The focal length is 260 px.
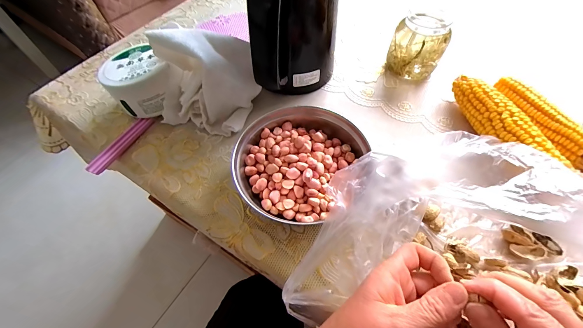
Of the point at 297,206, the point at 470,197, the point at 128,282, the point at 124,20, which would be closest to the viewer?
the point at 470,197

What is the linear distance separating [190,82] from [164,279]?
61.0 centimetres

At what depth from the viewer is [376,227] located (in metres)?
0.256

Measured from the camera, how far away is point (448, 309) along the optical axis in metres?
0.176

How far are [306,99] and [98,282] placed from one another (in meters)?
1.192

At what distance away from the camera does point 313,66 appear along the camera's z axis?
1.221 ft

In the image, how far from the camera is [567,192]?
0.189 meters

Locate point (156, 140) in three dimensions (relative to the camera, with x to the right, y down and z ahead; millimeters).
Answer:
(-177, -30, 345)

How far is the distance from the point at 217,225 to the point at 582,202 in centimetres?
30.4

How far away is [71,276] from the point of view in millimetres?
1002

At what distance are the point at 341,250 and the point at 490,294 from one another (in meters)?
0.112

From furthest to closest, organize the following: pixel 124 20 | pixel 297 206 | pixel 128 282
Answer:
pixel 124 20 > pixel 128 282 > pixel 297 206

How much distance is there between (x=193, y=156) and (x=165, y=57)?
12.5 cm

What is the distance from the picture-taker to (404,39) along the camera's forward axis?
37.6 cm

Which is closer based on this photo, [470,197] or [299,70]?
[470,197]

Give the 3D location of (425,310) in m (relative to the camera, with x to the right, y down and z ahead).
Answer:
(0.091, 0.098, 0.178)

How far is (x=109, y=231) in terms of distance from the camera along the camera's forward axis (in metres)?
1.005

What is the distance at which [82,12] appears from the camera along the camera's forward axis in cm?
82.0

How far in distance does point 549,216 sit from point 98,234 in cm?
122.9

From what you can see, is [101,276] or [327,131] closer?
[327,131]

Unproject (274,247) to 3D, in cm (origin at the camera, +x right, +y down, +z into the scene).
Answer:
(-1.8, 8.5, 26.9)

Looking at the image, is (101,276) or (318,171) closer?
(318,171)

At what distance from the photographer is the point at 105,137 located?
13.78 inches
